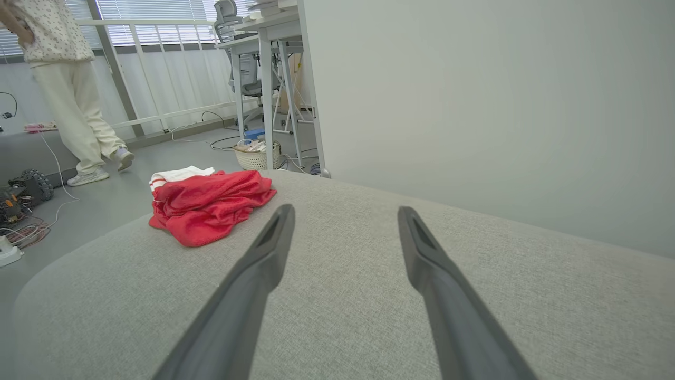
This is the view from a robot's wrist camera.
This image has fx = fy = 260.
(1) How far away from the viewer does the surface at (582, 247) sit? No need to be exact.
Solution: About 0.29 metres
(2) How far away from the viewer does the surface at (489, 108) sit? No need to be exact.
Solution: About 0.49 metres
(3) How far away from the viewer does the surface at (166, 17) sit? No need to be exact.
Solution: About 2.50 metres
